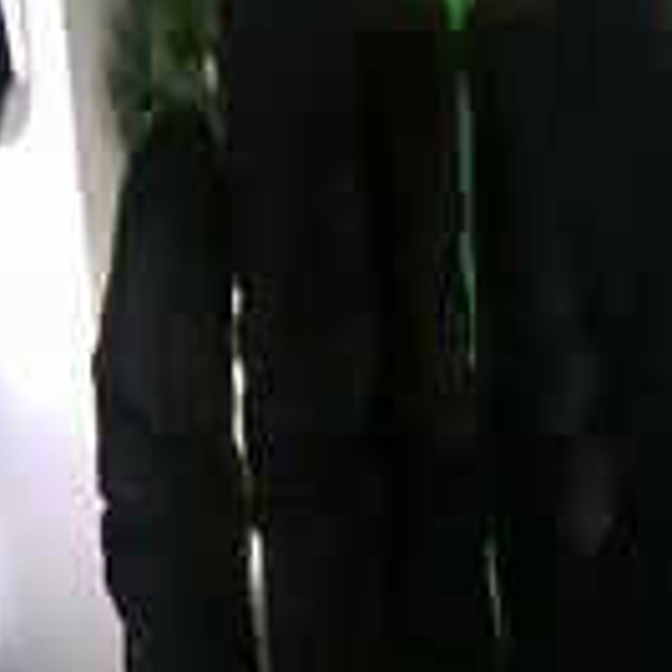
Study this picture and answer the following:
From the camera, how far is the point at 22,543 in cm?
298.9

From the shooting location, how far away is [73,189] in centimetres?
270.9

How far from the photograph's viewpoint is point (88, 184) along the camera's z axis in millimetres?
2779

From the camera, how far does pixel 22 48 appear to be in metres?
2.478

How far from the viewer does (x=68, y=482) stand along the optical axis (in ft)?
9.412

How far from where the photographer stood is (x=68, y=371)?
2.806 meters

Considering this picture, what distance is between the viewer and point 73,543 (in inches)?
114.06

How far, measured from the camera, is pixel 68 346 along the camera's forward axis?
279.2 cm

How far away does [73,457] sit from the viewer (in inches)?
112.09
